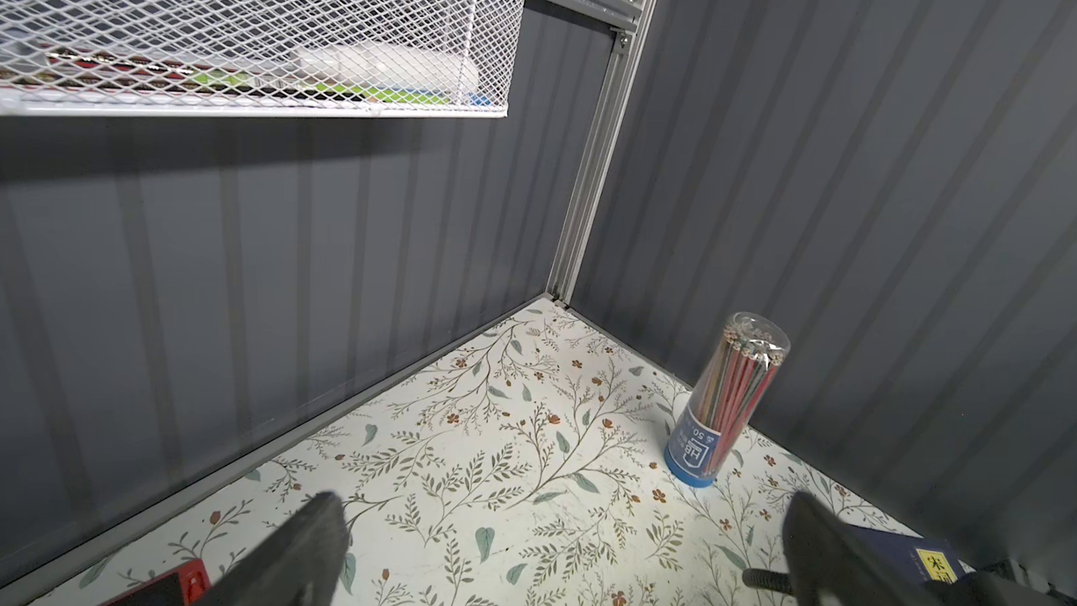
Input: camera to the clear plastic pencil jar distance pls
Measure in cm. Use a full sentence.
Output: Measured from the camera, the clear plastic pencil jar is 47 centimetres away.
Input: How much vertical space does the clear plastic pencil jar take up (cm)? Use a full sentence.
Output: In this pose, the height of the clear plastic pencil jar is 20 centimetres.
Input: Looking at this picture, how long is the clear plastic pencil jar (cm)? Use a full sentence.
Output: A ruler laid along the clear plastic pencil jar would read about 21 centimetres.
